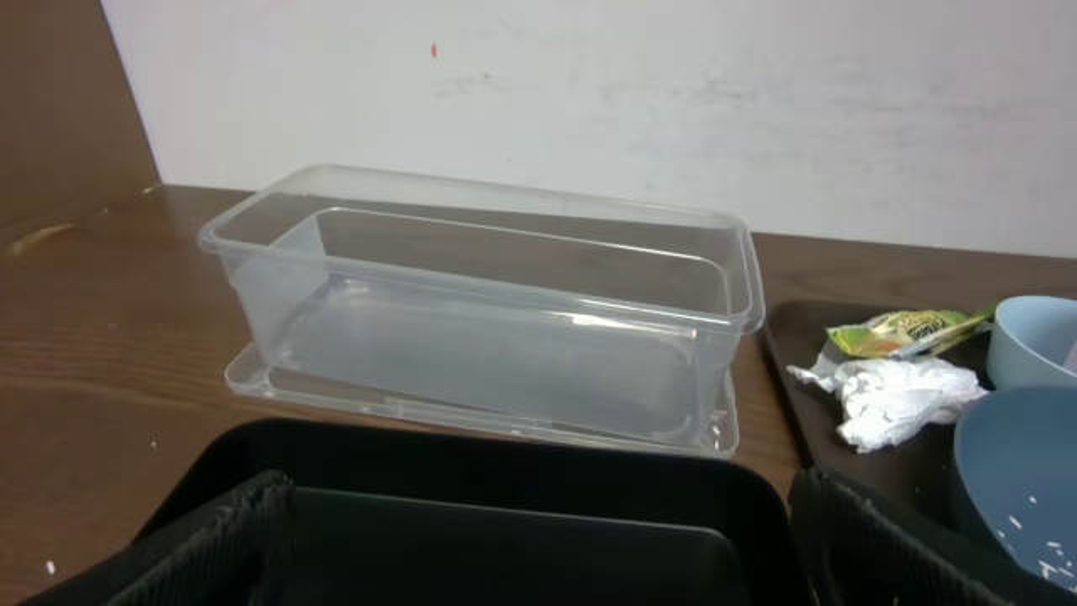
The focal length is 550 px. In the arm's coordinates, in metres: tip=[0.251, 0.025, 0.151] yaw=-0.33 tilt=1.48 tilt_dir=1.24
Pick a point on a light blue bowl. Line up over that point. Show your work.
Light blue bowl: pixel (1015, 361)
Where the gripper would land: below the image
Gap right in the image ≈ 0.308 m
Gap up in the image ≈ 0.212 m
Image right, in the arm's axes = (cos(yaw), sin(yaw)) = (cos(-0.33), sin(-0.33)) = (0.946, -0.324)
Image up, in the arm's axes = (-sin(yaw), cos(yaw)) = (0.324, 0.946)
Move = gap right × image right + gap up × image up = 0.308 × (0.946, -0.324) + 0.212 × (0.324, 0.946) = (0.360, 0.101) m
Target = tip + move = (0.251, 0.025) + (0.360, 0.101) = (0.611, 0.126) m
Length of the move = √(0.360² + 0.101²) = 0.374 m
Lined up to begin with (within 0.02 m)? 0.374 ≥ 0.02, so no
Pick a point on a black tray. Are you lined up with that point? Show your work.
Black tray: pixel (450, 519)
Where the gripper would land: below the image
Gap right in the image ≈ -0.037 m
Gap up in the image ≈ 0.114 m
Image right, in the arm's axes = (cos(yaw), sin(yaw)) = (cos(-0.33), sin(-0.33)) = (0.946, -0.324)
Image up, in the arm's axes = (-sin(yaw), cos(yaw)) = (0.324, 0.946)
Move = gap right × image right + gap up × image up = -0.037 × (0.946, -0.324) + 0.114 × (0.324, 0.946) = (0.002, 0.120) m
Target = tip + move = (0.251, 0.025) + (0.002, 0.120) = (0.253, 0.145) m
Length of the move = √(0.002² + 0.120²) = 0.120 m
Lined up (within 0.02 m)? 0.120 ≥ 0.02, so no
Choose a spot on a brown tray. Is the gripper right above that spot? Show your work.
Brown tray: pixel (902, 470)
Where the gripper would land: below the image
Gap right in the image ≈ 0.217 m
Gap up in the image ≈ 0.154 m
Image right, in the arm's axes = (cos(yaw), sin(yaw)) = (cos(-0.33), sin(-0.33)) = (0.946, -0.324)
Image up, in the arm's axes = (-sin(yaw), cos(yaw)) = (0.324, 0.946)
Move = gap right × image right + gap up × image up = 0.217 × (0.946, -0.324) + 0.154 × (0.324, 0.946) = (0.255, 0.075) m
Target = tip + move = (0.251, 0.025) + (0.255, 0.075) = (0.506, 0.100) m
Length of the move = √(0.255² + 0.075²) = 0.266 m
Lined up (within 0.02 m)? 0.266 ≥ 0.02, so no
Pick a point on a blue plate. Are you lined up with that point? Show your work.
Blue plate: pixel (1015, 440)
Where the gripper would land: below the image
Gap right in the image ≈ 0.275 m
Gap up in the image ≈ 0.158 m
Image right, in the arm's axes = (cos(yaw), sin(yaw)) = (cos(-0.33), sin(-0.33)) = (0.946, -0.324)
Image up, in the arm's axes = (-sin(yaw), cos(yaw)) = (0.324, 0.946)
Move = gap right × image right + gap up × image up = 0.275 × (0.946, -0.324) + 0.158 × (0.324, 0.946) = (0.311, 0.060) m
Target = tip + move = (0.251, 0.025) + (0.311, 0.060) = (0.562, 0.085) m
Length of the move = √(0.311² + 0.060²) = 0.317 m
Lined up (within 0.02 m)? 0.317 ≥ 0.02, so no
